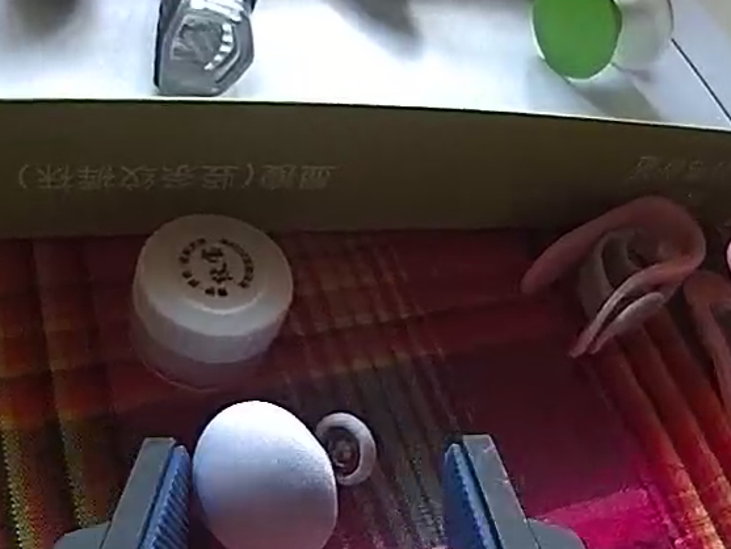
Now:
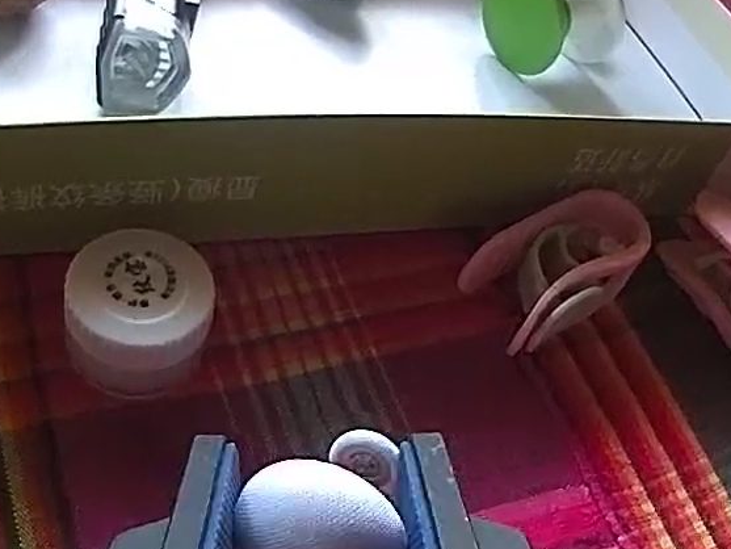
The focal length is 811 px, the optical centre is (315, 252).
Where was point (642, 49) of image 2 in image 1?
[681, 59]
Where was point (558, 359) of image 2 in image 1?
[617, 364]
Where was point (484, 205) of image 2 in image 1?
[546, 206]
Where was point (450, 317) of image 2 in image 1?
[512, 317]
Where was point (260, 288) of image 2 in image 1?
[325, 281]
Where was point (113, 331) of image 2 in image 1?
[190, 320]
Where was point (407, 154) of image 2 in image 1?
[481, 151]
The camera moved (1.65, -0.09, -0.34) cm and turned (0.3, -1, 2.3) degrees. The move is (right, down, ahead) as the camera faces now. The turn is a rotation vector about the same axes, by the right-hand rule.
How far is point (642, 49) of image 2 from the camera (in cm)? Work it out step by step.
Match in image 1: (681, 59)
Lens distortion: too large to triangulate
Depth by eye ≈ 26.0 cm
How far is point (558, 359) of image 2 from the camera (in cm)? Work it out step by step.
Match in image 1: (617, 364)
Lens distortion: too large to triangulate
Depth by eye ≈ 16.9 cm
